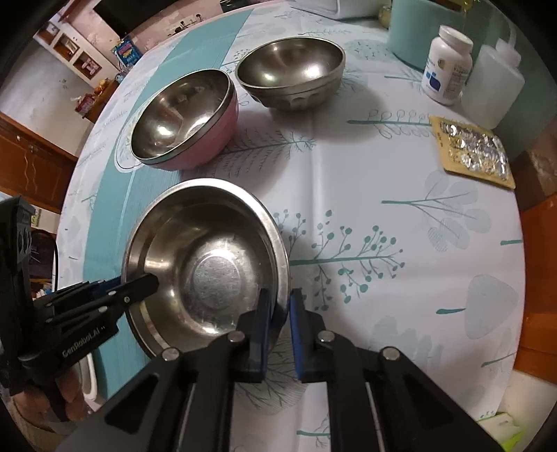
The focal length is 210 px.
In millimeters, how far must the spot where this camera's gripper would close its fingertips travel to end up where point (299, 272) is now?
39

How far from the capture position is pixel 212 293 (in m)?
0.173

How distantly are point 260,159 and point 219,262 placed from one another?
102mm

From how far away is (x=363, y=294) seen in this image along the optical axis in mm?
148

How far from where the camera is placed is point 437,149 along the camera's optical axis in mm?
153

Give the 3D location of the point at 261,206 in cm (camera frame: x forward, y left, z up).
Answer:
(12.9, 1.1, 2.0)

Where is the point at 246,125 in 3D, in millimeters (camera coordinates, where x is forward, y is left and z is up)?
(208, 36, 125)

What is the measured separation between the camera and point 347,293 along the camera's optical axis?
0.151 metres

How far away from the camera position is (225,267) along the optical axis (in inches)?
6.89

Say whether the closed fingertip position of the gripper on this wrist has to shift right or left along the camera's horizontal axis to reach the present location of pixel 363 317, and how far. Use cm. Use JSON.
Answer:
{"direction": "right", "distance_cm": 6.2}

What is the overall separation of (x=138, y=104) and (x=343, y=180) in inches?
17.34

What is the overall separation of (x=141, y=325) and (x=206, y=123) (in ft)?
0.569

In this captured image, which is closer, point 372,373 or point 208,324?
point 372,373

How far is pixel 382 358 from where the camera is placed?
6.3 cm

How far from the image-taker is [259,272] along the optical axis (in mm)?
164

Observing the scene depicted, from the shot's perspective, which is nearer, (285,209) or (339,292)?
(339,292)

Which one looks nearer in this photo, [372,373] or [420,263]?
[372,373]

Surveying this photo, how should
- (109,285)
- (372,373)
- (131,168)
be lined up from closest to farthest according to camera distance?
(372,373) < (109,285) < (131,168)

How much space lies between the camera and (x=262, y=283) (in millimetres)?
160

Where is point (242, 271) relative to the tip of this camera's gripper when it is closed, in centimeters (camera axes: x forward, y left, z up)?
(4.2, 3.2, 1.1)

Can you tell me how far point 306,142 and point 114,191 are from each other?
0.291 meters

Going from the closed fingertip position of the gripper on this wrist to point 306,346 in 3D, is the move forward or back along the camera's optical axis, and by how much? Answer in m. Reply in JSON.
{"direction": "back", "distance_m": 0.053}

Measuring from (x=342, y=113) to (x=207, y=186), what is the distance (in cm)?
15.3

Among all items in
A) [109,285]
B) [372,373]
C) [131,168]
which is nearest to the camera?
[372,373]

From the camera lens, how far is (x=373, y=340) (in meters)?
0.139

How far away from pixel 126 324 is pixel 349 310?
25.2 centimetres

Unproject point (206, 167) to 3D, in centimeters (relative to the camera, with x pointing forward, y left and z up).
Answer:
(20.8, 7.8, 7.7)
